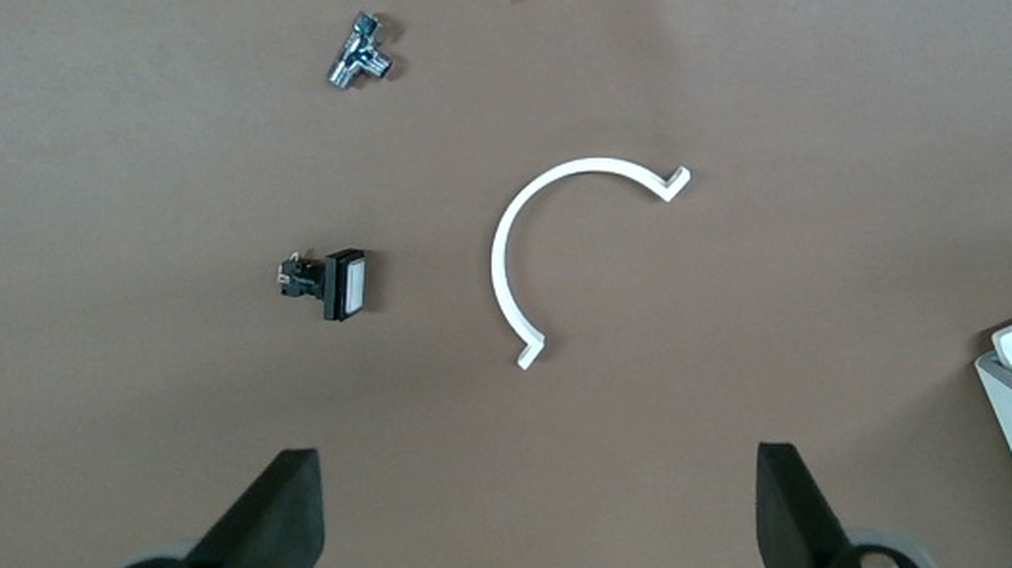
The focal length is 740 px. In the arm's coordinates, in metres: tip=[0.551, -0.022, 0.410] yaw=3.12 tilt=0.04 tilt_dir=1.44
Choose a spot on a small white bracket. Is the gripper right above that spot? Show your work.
Small white bracket: pixel (589, 164)
Going straight down, the gripper lands at: (578, 193)
Error right in the picture ≈ 0.009 m
Error up in the picture ≈ 0.023 m
Picture right, in the arm's axes = (cos(yaw), sin(yaw)) = (cos(3.12), sin(3.12)) = (-1.000, 0.022)
Picture up, in the arm's axes = (-sin(yaw), cos(yaw)) = (-0.022, -1.000)
Move = error right × picture right + error up × picture up = 0.009 × (-1.000, 0.022) + 0.023 × (-0.022, -1.000) = (-0.010, -0.023) m
New position = tip + move = (0.551, -0.022) + (-0.010, -0.023) = (0.541, -0.045) m
Distance to move = √((-0.010)² + (-0.023)²) = 0.025 m
Lined up (within 0.02 m)? 0.025 ≥ 0.02, so no
